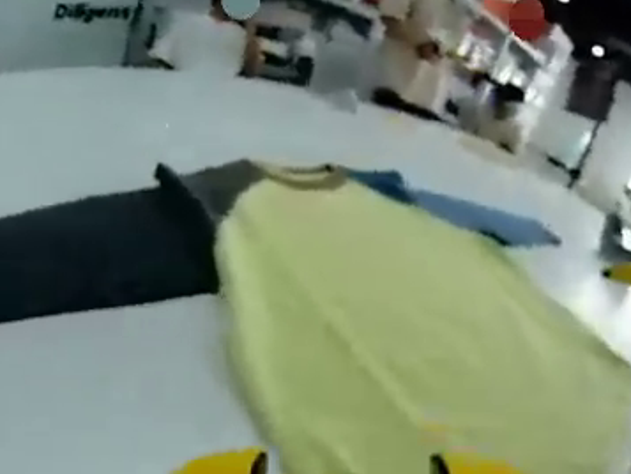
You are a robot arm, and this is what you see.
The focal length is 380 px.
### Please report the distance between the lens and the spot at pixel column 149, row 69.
about 27.7 inches

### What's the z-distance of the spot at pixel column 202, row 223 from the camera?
about 10.8 inches

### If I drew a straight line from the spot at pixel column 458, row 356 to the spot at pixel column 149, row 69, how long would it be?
about 31.2 inches

